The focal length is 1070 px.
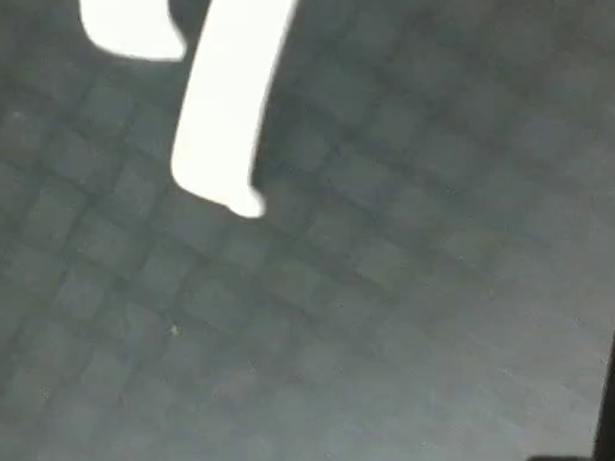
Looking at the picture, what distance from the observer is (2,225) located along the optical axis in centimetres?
16.9

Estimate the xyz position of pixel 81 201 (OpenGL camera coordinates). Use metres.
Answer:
(-0.036, 0.005, -0.169)

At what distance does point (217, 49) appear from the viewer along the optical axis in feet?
0.511

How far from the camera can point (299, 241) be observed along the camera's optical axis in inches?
6.87

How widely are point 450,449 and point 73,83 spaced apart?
3.41 inches

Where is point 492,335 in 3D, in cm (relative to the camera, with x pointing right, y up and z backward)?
(3.1, -1.7, -17.9)

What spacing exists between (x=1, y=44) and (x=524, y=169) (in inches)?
3.38

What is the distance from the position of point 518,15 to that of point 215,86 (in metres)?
0.052

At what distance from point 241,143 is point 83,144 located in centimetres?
2.7

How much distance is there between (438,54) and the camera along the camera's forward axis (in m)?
0.175

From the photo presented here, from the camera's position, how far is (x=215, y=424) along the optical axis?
179 millimetres

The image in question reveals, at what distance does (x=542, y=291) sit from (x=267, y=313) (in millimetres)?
45

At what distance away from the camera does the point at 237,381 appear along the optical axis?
0.583 ft

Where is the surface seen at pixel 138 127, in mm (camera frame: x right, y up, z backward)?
(-26, 16, -167)

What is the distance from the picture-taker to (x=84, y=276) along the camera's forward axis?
6.76 inches

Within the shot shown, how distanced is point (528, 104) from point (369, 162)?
0.027m

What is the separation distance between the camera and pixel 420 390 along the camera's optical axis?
0.590 ft

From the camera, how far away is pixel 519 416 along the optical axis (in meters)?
0.181
